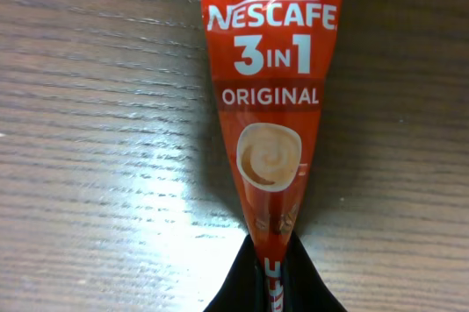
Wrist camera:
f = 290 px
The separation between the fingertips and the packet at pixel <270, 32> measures 6.9 cm.
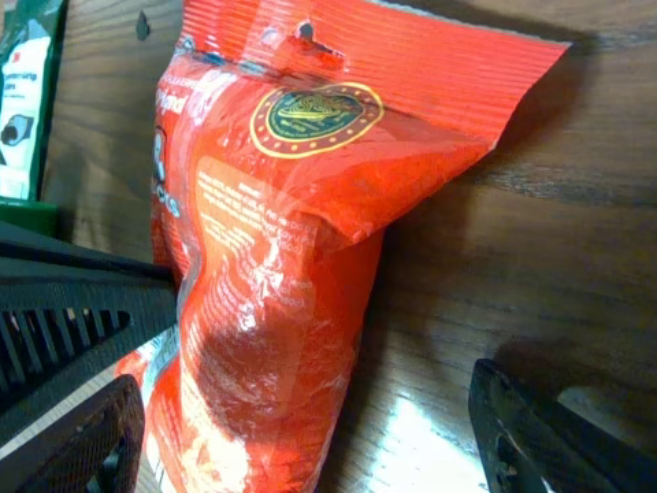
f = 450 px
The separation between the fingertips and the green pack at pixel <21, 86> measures 30.2 cm.
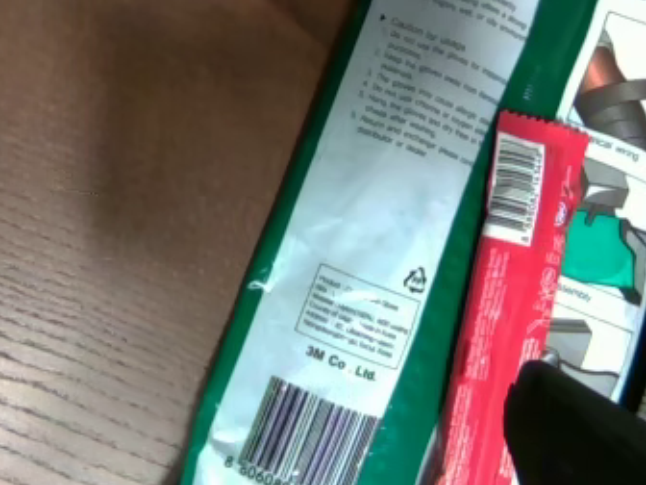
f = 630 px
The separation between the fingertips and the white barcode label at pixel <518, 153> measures 13.9 cm.
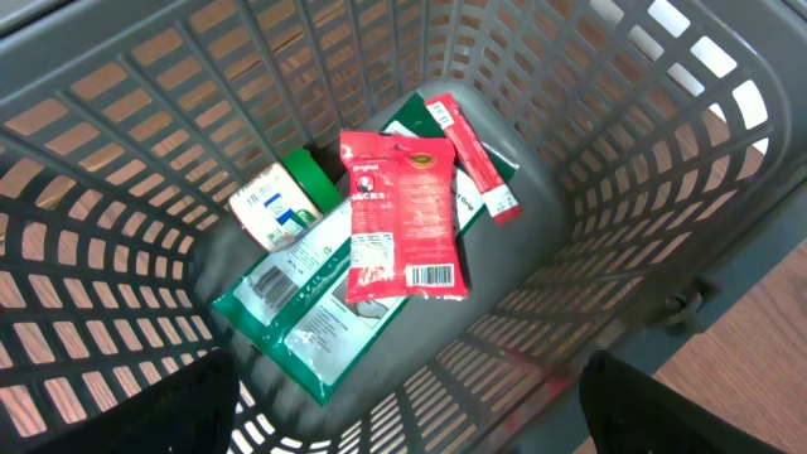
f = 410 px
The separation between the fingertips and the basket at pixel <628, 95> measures 28.8 cm.
